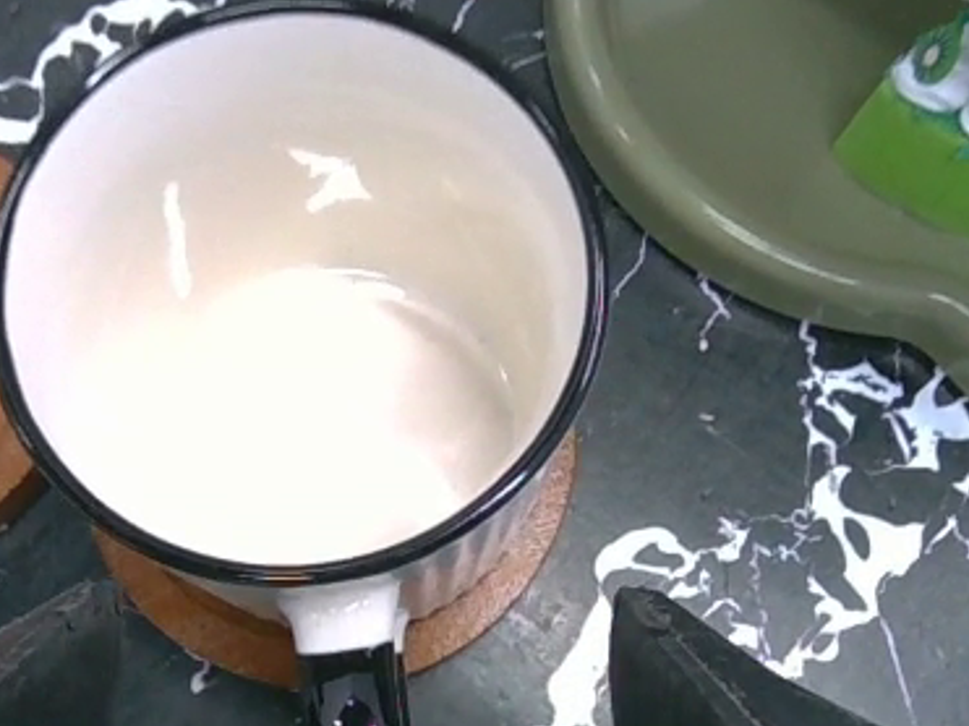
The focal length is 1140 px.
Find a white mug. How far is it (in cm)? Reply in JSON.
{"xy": [296, 312], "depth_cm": 19.1}
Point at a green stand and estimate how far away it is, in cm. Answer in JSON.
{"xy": [876, 338], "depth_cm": 26.6}
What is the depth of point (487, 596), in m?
0.243
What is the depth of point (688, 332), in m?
0.267
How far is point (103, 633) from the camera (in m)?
0.144
